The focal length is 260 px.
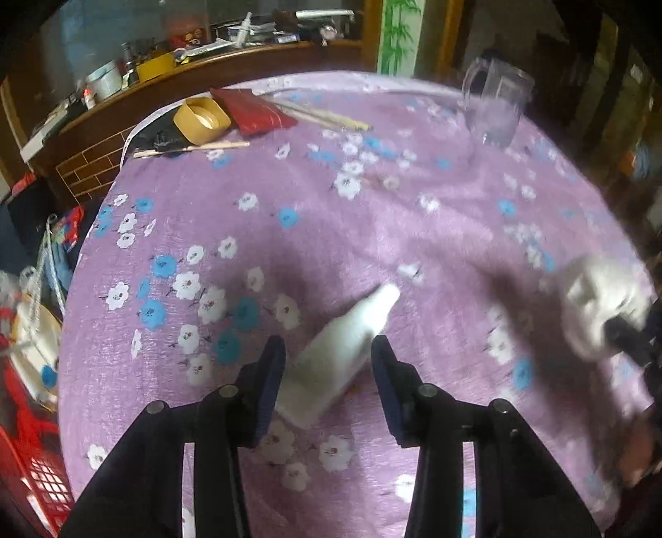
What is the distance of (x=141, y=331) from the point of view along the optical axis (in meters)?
0.145

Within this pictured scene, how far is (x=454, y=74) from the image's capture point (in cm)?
54.3

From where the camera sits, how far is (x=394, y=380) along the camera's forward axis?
86 millimetres

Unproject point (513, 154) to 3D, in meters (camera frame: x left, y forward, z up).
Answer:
(-0.325, 0.320, 0.214)

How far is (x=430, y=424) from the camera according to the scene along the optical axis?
0.062m

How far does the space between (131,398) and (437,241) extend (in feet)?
0.863

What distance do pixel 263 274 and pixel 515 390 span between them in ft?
0.666

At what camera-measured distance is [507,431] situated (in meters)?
0.052

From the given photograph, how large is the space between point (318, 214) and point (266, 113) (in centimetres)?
20.0

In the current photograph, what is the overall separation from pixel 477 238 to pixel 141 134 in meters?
0.463

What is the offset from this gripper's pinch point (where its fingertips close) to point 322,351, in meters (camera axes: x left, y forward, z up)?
(0.003, 0.011, -0.008)

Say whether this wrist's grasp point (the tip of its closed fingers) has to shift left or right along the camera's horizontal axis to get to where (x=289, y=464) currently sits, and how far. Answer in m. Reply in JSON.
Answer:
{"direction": "left", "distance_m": 0.022}

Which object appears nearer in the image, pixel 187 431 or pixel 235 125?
pixel 187 431

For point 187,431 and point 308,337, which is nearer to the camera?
point 187,431

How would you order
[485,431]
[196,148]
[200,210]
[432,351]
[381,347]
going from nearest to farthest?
1. [485,431]
2. [381,347]
3. [432,351]
4. [200,210]
5. [196,148]

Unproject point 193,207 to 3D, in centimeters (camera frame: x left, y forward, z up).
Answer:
(12.8, 21.1, 6.5)

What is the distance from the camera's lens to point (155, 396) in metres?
0.124

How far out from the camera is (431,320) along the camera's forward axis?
161 mm

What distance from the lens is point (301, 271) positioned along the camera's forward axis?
178 millimetres

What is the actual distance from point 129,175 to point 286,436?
0.356m

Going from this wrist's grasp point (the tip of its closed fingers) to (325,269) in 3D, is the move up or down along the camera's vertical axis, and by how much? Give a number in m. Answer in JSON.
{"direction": "up", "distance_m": 0.040}

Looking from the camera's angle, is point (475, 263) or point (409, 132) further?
point (409, 132)

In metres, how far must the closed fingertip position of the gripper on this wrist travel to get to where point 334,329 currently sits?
0.019

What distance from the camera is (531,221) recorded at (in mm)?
228

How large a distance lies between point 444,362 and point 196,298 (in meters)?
0.175

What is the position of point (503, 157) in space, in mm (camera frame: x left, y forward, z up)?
(-284, 307, 194)

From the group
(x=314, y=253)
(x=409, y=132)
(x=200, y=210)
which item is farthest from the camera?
(x=409, y=132)
